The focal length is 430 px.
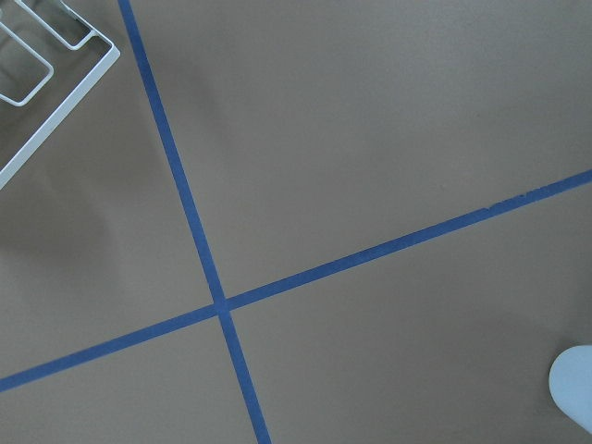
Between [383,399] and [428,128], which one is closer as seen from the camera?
[383,399]

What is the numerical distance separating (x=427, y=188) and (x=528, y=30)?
0.564ft

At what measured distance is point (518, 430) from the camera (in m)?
0.337

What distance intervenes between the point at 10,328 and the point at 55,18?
0.269 m

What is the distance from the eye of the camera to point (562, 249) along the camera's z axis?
1.163 ft

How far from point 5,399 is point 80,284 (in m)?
0.107

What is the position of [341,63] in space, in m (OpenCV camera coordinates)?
(0.040, -0.141, 0.376)

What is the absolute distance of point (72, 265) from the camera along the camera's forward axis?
1.165 ft

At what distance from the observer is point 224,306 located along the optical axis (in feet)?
1.150

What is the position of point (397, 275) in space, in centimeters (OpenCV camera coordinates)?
(8.3, 4.2, 35.3)

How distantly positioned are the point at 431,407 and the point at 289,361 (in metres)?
0.118

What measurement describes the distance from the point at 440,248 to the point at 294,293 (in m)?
0.126

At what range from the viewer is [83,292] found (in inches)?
13.88

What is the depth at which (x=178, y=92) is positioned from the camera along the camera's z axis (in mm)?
373

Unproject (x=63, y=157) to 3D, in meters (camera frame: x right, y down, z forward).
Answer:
(-0.199, -0.057, 0.366)

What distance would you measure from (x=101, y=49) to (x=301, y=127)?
0.186 metres

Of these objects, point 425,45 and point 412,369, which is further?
point 425,45

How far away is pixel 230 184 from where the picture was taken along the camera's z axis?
1.192ft

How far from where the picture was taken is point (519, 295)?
0.350 metres

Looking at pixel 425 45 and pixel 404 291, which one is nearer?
pixel 404 291

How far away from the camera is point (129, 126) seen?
369 millimetres
